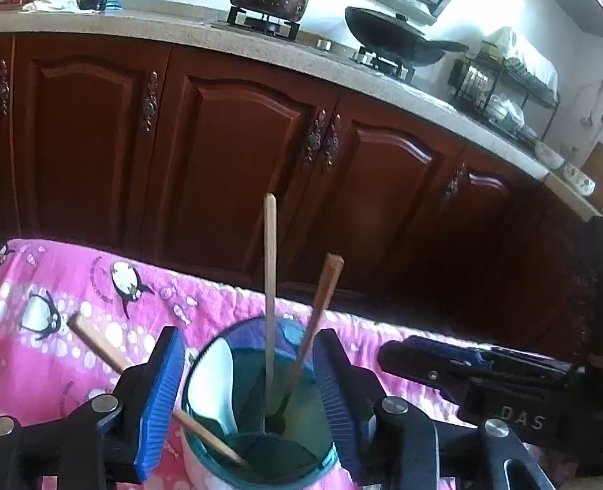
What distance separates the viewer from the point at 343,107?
80.3 centimetres

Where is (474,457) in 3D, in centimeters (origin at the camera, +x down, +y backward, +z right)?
(5.0, -6.7, 4.4)

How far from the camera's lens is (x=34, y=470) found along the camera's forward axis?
5.2 centimetres

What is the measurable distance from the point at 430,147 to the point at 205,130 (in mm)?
587

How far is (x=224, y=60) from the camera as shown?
2.264 ft

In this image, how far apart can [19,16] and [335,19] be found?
1041mm

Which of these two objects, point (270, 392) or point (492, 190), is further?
point (492, 190)

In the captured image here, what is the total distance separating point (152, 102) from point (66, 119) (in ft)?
0.757

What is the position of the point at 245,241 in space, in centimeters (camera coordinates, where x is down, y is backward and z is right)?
(-1.1, -100.3, -15.8)

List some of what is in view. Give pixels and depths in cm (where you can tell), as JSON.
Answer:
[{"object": "pale chopstick", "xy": [268, 281], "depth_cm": 23.8}, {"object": "pink penguin cloth", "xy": [49, 337], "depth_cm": 27.6}, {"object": "white spoon", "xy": [214, 384], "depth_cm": 22.5}, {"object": "teal cup", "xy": [261, 453], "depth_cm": 22.3}, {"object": "brown chopstick", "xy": [319, 309]}, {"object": "stone counter", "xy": [135, 32], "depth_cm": 59.6}]

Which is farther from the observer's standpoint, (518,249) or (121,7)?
(518,249)

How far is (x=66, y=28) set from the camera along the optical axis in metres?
0.546

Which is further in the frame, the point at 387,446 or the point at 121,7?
the point at 121,7

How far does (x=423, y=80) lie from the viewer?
1.337m

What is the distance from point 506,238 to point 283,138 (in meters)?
0.870

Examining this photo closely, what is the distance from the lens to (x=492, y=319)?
116.3 centimetres

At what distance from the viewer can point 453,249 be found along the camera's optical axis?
1138 mm

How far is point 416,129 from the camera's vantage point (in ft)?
2.838
